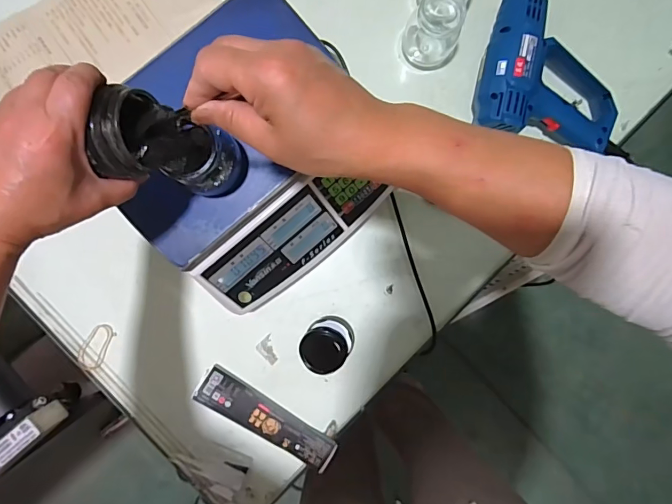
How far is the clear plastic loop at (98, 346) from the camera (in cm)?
53.7
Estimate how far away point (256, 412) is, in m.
0.536
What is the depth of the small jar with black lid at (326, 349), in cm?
54.1
